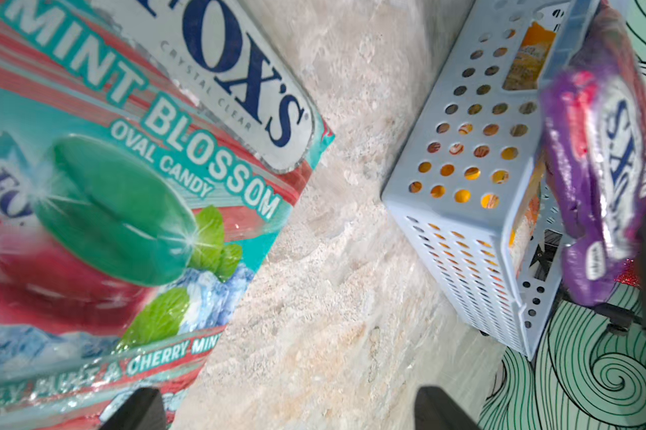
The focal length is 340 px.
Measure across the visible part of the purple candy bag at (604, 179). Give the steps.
Real span ≈ 15.3 cm
Opposite edges: (590, 26), (614, 284)
Span in pixels = √((614 - 590)² + (284 - 26)²) = 259 px
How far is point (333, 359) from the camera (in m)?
0.249
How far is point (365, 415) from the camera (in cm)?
31.2
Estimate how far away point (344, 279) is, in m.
0.233
